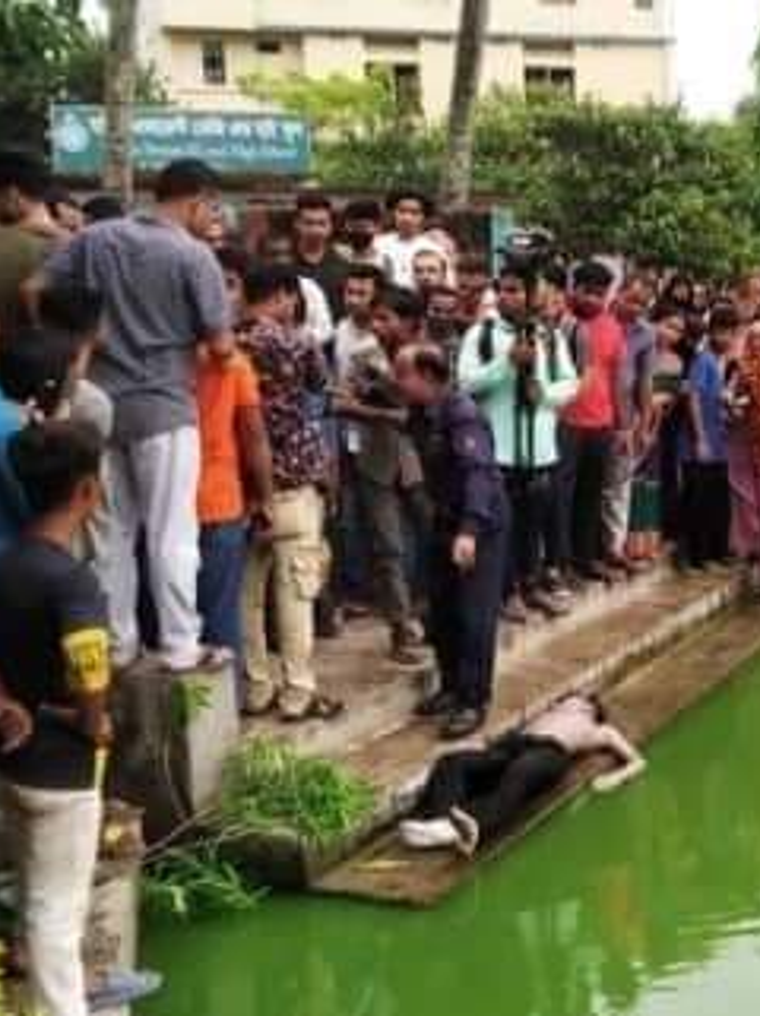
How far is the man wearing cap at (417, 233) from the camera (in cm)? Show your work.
Opposite edges: (408, 191), (450, 264)
True size ≈ 31.4 cm
Size in pixels = √((450 − 408)² + (264 − 191)²) = 84 px
Focal length ≈ 1970 px
Depth = focal length × true size / size in pixels = 1970 × 31.4 / 84 = 736.4 cm
